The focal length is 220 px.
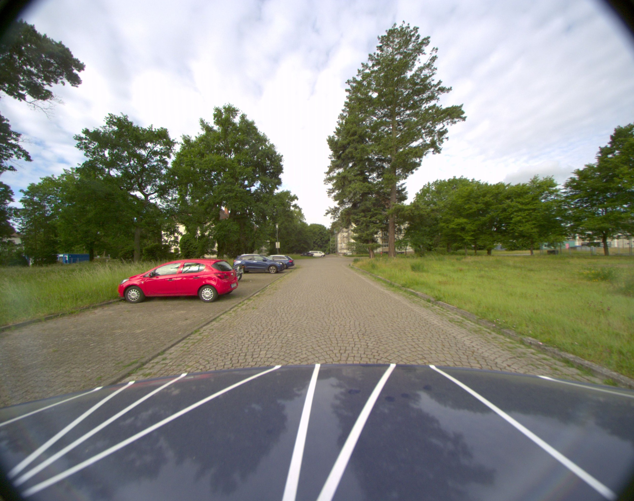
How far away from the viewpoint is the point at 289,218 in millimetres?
71649

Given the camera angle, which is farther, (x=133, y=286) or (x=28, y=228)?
(x=28, y=228)

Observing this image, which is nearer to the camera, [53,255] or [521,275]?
[521,275]

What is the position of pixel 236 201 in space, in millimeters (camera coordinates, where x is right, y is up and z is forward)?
(-12312, 7684, 33441)

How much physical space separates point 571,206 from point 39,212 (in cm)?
7043

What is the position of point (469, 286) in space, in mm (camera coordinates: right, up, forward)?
(6083, -1365, 8978)

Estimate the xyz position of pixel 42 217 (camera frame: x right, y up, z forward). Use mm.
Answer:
(-43392, 5623, 35068)

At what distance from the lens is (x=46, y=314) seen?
6040 mm

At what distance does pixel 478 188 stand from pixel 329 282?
32363 millimetres

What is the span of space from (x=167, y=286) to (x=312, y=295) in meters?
5.00

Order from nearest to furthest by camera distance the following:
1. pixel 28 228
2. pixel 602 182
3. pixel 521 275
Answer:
pixel 521 275 < pixel 602 182 < pixel 28 228

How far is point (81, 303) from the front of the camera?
6.97 m

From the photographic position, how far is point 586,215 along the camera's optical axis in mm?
20022

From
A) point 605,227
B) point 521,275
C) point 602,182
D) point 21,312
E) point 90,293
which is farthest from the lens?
point 602,182

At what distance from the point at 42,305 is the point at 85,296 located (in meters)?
0.98

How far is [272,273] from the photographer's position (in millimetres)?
17806

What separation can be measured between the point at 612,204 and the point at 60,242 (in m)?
69.4

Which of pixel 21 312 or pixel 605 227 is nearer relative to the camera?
pixel 21 312

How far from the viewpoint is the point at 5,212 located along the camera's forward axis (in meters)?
33.2

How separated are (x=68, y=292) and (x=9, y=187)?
167ft

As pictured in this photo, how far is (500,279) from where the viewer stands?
32.3ft

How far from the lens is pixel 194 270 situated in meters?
8.41

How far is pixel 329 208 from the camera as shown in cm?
3444
